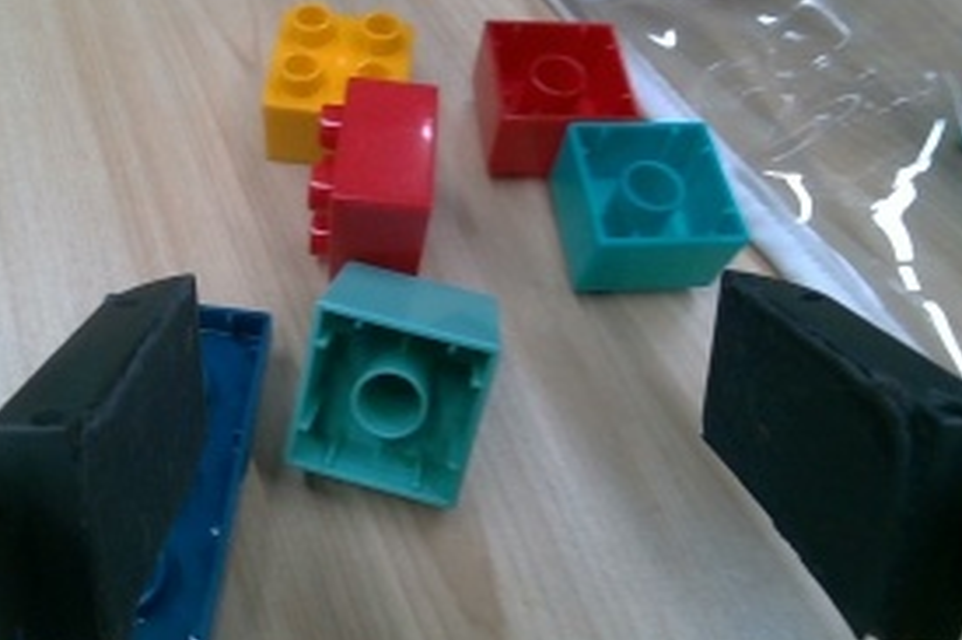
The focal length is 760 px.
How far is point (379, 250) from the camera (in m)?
0.153
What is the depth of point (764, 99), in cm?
20.4
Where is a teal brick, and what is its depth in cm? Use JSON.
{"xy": [645, 204], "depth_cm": 15.6}
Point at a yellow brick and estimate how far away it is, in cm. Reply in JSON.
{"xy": [327, 68], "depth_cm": 17.3}
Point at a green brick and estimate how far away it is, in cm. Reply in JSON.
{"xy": [397, 382], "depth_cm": 13.9}
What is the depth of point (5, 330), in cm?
15.3
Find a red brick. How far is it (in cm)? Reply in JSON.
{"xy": [379, 173], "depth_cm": 14.3}
